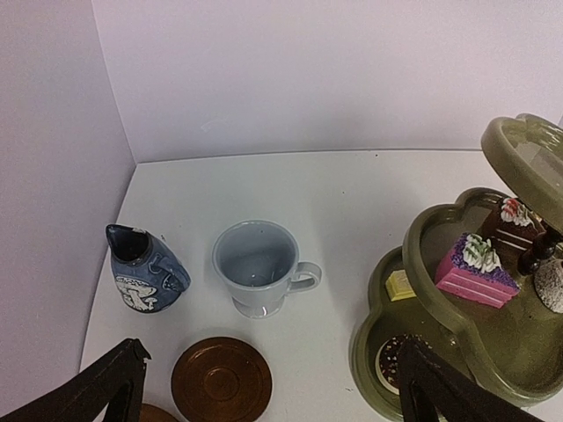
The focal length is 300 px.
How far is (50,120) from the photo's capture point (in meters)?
0.283

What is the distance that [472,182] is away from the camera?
0.524 m

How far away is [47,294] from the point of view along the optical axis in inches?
10.15

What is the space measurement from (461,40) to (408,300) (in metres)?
0.483

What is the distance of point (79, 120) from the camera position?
13.91 inches

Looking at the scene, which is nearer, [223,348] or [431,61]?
[223,348]

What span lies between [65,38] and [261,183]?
39.1 cm

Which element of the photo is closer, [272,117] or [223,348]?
[223,348]

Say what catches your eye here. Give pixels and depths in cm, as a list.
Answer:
- pink slice (477, 268): 19.0 cm
- brown coaster (221, 380): 28.3 cm
- pale blue cup (258, 268): 35.3 cm
- dark blue patterned cup (145, 271): 30.9 cm

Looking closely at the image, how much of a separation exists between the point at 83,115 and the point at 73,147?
0.057 metres

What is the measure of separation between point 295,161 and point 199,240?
0.240 m

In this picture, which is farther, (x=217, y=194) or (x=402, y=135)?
(x=402, y=135)

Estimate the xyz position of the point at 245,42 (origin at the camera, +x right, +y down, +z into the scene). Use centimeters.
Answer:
(-4.4, -26.5, 43.5)

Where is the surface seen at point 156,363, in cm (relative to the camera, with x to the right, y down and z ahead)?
(-13.6, 18.2, 29.8)

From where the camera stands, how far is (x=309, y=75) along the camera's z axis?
19.09 inches

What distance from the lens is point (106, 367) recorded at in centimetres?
6.9

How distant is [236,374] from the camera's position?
11.33 inches

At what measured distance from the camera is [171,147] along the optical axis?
1.850 ft
